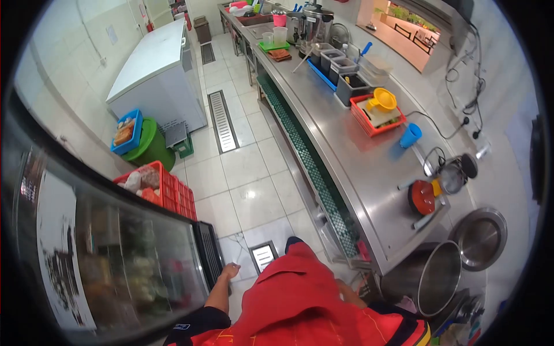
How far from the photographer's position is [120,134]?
41.94 inches

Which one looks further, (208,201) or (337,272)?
(208,201)

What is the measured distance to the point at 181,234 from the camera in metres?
0.952

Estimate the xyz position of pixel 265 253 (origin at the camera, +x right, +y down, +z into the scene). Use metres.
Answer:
(-0.067, 0.752, 1.319)

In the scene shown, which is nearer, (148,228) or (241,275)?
(148,228)

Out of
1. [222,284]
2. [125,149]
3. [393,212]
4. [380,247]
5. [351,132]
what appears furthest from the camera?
[125,149]

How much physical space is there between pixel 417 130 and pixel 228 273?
1120 mm

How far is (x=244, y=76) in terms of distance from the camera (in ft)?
7.510

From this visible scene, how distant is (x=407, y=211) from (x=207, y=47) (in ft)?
12.080

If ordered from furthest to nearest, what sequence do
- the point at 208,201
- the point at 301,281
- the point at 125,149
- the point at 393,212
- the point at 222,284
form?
the point at 208,201 > the point at 125,149 > the point at 393,212 > the point at 222,284 > the point at 301,281

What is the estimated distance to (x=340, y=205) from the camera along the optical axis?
0.976m

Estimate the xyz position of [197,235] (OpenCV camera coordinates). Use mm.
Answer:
(-522, 504, 1064)

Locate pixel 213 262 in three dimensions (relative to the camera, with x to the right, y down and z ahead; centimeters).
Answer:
(-42.6, 71.0, 105.7)

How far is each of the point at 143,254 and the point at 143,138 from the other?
1.049 metres

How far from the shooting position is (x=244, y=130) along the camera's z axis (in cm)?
185.8

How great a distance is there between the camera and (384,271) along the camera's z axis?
499mm

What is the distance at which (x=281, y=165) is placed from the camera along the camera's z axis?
1.631 m

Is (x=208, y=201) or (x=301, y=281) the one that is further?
(x=208, y=201)

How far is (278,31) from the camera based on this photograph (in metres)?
1.109

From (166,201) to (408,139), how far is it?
4.951 feet

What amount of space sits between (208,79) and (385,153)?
2.382 metres

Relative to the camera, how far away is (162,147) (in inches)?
54.96

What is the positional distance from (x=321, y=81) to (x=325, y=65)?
0.120 m
